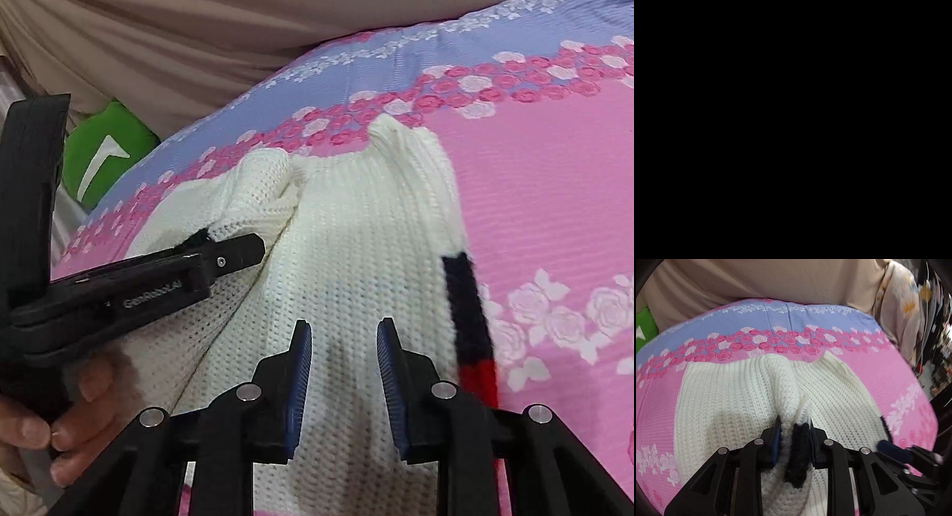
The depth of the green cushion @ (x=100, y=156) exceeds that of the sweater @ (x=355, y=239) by 58.2 cm.
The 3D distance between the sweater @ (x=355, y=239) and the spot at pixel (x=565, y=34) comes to 43.1 cm.
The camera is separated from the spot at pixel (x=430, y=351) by 11.7 cm.
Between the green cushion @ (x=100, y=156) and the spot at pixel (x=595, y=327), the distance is 106.3 cm.
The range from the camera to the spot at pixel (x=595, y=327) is 11.4 cm.
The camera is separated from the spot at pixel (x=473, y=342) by 10.9 cm.
